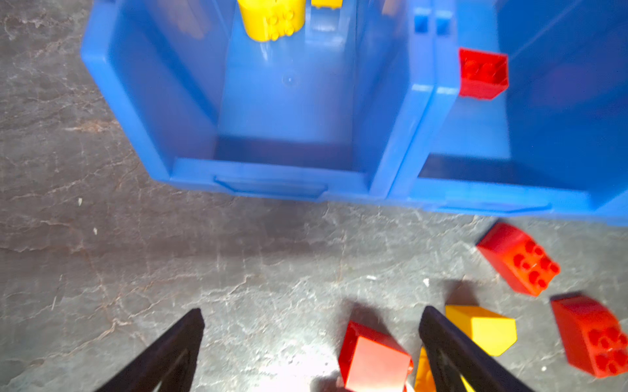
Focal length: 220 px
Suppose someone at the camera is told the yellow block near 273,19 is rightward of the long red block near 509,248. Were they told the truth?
No
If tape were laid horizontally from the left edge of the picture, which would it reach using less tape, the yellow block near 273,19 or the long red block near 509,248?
The yellow block
